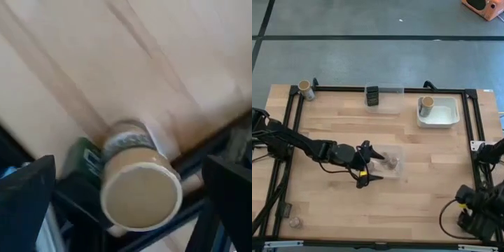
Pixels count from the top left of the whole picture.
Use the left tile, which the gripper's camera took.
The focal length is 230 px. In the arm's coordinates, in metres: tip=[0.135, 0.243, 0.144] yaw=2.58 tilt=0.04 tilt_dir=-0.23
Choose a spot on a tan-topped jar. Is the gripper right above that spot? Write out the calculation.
Tan-topped jar: at (138, 188)
Spot straight below the gripper: (127, 92)
Error right in the picture ≈ 0.006 m
Error up in the picture ≈ -0.045 m
Picture right, in the arm's axes = (cos(yaw), sin(yaw)) = (cos(2.58), sin(2.58)) = (-0.846, 0.533)
Picture up, in the arm's axes = (-sin(yaw), cos(yaw)) = (-0.533, -0.846)
Move = error right * picture right + error up * picture up = 0.006 * (-0.846, 0.533) + (-0.045) * (-0.533, -0.846) = (0.019, 0.041) m
Goal = tip + move = (0.135, 0.243) + (0.019, 0.041) = (0.154, 0.284) m
Distance to move = sqrt(0.019^2 + 0.041^2) = 0.045 m
Lined up (within 0.02 m)? 0.045 >= 0.02, so no
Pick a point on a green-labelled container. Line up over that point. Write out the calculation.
Green-labelled container: at (85, 160)
Spot straight below the gripper: (127, 92)
Error right in the picture ≈ -0.041 m
Error up in the picture ≈ -0.055 m
Picture right, in the arm's axes = (cos(yaw), sin(yaw)) = (cos(2.58), sin(2.58)) = (-0.846, 0.533)
Picture up, in the arm's axes = (-sin(yaw), cos(yaw)) = (-0.533, -0.846)
Move = error right * picture right + error up * picture up = -0.041 * (-0.846, 0.533) + (-0.055) * (-0.533, -0.846) = (0.064, 0.025) m
Goal = tip + move = (0.135, 0.243) + (0.064, 0.025) = (0.199, 0.268) m
Distance to move = sqrt(0.064^2 + 0.025^2) = 0.069 m
Already lined up (within 0.02 m)? 0.069 >= 0.02, so no
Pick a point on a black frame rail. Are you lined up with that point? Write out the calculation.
Black frame rail: at (190, 162)
Spot straight below the gripper: (127, 92)
Error right in the picture ≈ 0.074 m
Error up in the picture ≈ -0.078 m
Picture right, in the arm's axes = (cos(yaw), sin(yaw)) = (cos(2.58), sin(2.58)) = (-0.846, 0.533)
Picture up, in the arm's axes = (-sin(yaw), cos(yaw)) = (-0.533, -0.846)
Move = error right * picture right + error up * picture up = 0.074 * (-0.846, 0.533) + (-0.078) * (-0.533, -0.846) = (-0.021, 0.105) m
Goal = tip + move = (0.135, 0.243) + (-0.021, 0.105) = (0.114, 0.348) m
Distance to move = sqrt((-0.021)^2 + 0.105^2) = 0.107 m
Lined up (within 0.02 m)? 0.107 >= 0.02, so no
